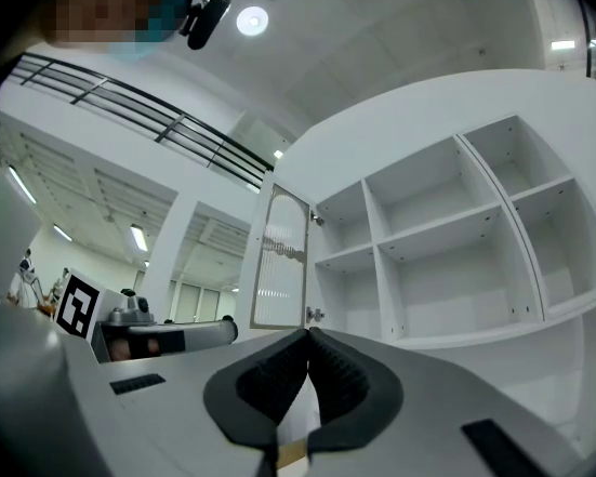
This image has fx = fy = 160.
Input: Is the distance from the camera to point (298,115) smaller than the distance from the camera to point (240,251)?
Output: No.
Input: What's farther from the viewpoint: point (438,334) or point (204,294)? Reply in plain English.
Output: Checking point (438,334) against point (204,294), the farther from the camera turns out to be point (204,294).
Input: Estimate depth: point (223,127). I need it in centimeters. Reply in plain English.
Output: From the look of it, point (223,127) is 255 cm from the camera.
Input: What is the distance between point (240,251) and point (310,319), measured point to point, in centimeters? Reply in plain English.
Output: The distance separating point (240,251) and point (310,319) is roughly 271 cm.
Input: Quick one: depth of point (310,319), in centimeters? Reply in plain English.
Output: Relative to the camera, point (310,319) sits at a depth of 58 cm.
